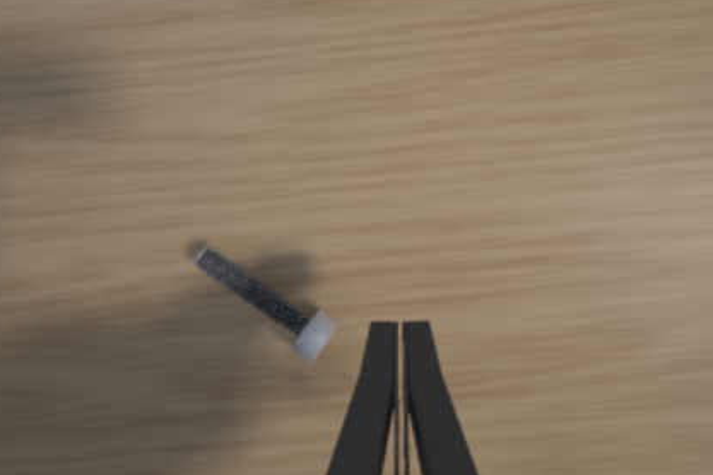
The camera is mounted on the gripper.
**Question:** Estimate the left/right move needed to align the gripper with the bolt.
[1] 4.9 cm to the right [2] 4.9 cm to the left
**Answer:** 2

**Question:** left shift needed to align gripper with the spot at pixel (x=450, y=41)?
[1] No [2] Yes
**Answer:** 1

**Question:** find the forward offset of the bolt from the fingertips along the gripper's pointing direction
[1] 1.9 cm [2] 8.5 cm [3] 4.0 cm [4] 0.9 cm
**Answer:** 3

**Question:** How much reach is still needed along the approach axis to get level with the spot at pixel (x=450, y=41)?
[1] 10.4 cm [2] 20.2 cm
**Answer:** 1

